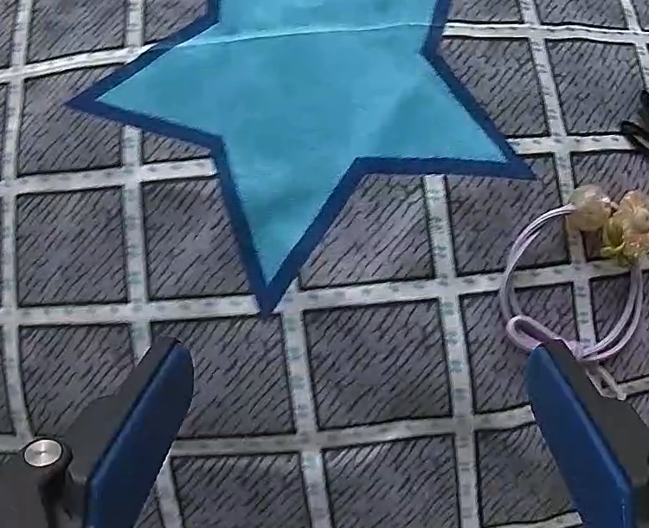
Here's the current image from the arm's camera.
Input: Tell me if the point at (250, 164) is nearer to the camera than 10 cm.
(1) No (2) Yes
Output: 1
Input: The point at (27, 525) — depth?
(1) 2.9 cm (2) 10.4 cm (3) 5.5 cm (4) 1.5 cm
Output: 3
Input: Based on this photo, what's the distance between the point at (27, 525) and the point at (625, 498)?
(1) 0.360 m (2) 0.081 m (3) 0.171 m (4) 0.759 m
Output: 2
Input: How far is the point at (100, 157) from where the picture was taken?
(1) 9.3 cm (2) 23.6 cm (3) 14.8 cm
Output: 3
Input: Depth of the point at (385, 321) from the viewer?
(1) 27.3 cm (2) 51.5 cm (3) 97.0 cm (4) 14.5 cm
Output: 4
